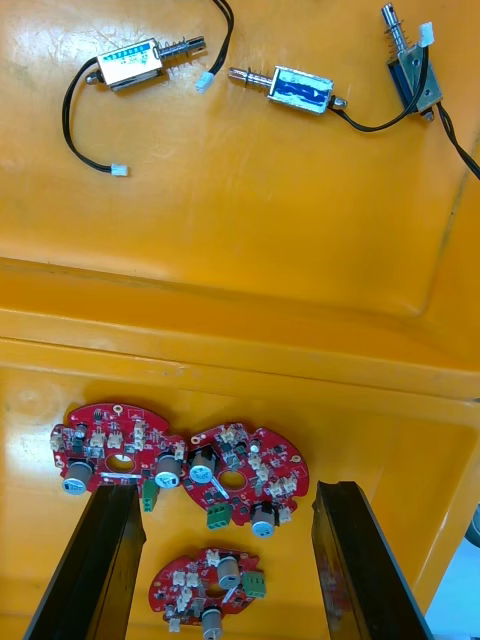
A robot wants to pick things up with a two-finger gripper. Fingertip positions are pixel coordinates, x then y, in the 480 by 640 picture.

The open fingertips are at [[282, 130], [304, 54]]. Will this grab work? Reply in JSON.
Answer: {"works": true}

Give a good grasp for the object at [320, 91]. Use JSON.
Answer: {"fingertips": [[265, 125], [288, 47]]}

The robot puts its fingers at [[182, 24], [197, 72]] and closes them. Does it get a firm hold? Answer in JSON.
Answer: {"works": true}

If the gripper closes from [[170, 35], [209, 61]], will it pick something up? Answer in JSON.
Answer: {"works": false, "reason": "slips"}

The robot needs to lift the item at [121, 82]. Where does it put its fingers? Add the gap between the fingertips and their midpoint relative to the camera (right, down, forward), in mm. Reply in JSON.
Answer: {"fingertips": [[143, 21], [168, 100]], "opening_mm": 37, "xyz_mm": [-38, -126, 198]}

